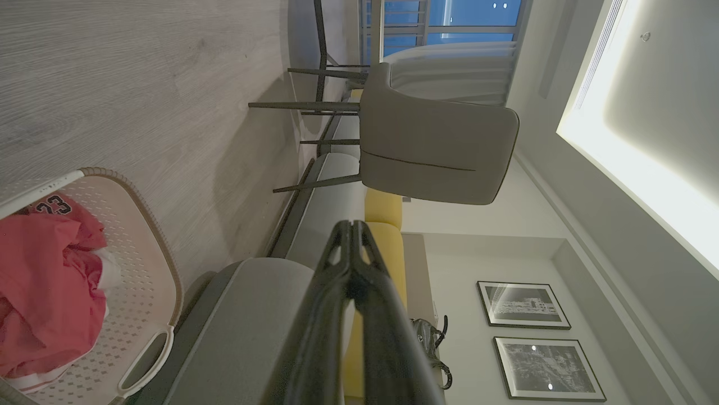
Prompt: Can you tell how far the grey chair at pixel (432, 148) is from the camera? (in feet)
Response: 3.2 feet

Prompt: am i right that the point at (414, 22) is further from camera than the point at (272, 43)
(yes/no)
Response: yes

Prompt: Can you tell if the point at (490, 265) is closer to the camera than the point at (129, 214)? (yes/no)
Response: no

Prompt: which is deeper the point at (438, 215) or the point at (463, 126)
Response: the point at (438, 215)

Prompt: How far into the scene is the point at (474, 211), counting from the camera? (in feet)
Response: 8.5 feet

